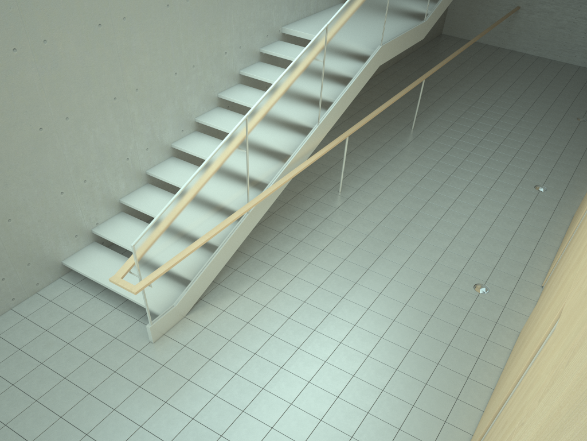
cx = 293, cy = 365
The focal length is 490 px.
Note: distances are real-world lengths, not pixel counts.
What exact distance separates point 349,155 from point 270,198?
9.40 feet

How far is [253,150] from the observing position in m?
5.02

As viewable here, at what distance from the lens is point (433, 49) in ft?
38.3

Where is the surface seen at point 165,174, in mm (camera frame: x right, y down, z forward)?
(-1554, -2339, 5935)

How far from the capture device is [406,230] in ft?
21.5

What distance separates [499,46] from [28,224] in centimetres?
1236

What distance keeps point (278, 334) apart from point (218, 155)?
5.99 ft

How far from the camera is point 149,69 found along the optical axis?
5.36 metres

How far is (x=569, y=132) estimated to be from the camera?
8.93 metres

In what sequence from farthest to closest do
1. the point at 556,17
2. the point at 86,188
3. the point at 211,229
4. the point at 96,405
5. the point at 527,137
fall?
the point at 556,17
the point at 527,137
the point at 86,188
the point at 211,229
the point at 96,405

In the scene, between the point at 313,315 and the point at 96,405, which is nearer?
the point at 96,405

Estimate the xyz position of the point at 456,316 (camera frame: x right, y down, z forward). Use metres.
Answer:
(1.84, -0.56, 5.49)

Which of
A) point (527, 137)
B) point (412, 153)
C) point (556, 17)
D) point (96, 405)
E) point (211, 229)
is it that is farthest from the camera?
point (556, 17)

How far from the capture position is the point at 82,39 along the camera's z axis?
15.0 ft

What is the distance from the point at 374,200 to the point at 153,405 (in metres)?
4.47

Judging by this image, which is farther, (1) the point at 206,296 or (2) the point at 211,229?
(1) the point at 206,296

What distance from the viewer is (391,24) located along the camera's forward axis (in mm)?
6438

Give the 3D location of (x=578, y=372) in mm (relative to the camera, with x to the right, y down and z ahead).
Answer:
(812, 17, 1387)

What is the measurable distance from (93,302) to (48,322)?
50 centimetres

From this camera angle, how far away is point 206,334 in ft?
16.7

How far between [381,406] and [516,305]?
2.34 m

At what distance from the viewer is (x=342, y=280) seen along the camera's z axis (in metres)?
5.80

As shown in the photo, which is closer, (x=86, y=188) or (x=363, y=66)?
(x=86, y=188)
